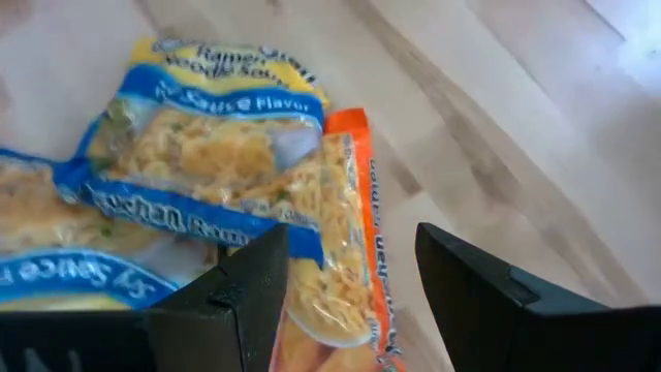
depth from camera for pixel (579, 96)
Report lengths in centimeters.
The depth is 18.3 centimeters.
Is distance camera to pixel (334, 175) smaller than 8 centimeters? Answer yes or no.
No.
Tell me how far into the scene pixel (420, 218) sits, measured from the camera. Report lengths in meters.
Roughly 0.179 meters from the viewpoint.
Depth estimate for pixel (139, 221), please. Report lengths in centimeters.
13.6 centimeters.
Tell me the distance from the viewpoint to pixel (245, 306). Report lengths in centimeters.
Looks like 6.4 centimeters.
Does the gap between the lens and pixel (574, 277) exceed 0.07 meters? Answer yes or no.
Yes.
